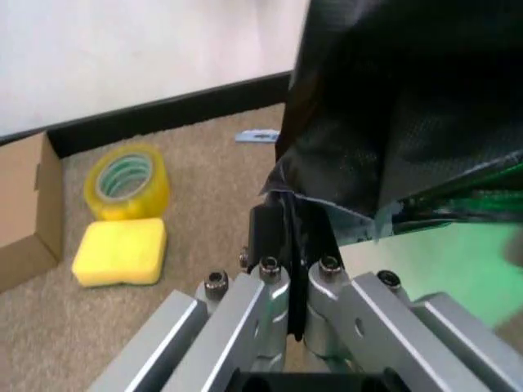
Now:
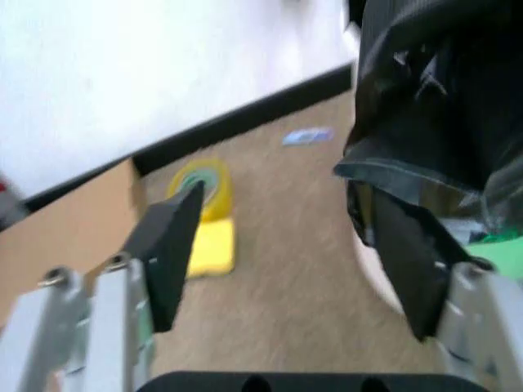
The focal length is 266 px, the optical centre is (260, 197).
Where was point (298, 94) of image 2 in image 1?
[256, 90]
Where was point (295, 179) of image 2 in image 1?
[244, 181]
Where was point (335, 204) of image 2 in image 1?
hidden
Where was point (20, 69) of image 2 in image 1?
out of view
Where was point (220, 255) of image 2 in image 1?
[143, 260]
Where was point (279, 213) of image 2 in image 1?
[221, 218]
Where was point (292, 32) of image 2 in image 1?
[252, 18]
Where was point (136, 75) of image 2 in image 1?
[56, 29]
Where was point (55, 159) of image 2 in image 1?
out of view
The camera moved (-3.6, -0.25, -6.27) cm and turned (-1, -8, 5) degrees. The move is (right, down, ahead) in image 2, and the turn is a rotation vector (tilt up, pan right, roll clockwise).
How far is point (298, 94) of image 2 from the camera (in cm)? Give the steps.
In image 1: (256, 90)
Lens distortion: small, but non-square pixels can throw off triangulation
Depth ≈ 64.1 cm
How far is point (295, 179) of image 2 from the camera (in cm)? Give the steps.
In image 1: (244, 181)
Lens distortion: small
Without the rotation = (244, 181) rotated by (1, 8, -5) degrees = (280, 176)
Disparity in x = 280 - 295 = -15 px
Pixels from centre = 280 - 260 = 20 px
Depth = (focal length * move right - pixels from centre * move ahead) / disparity = (266 * (-3.6) - 20 * (-6.27)) / (-15) = (-957.6 - (-125.4)) / (-15) = -832.2 / (-15) = 55.5 cm
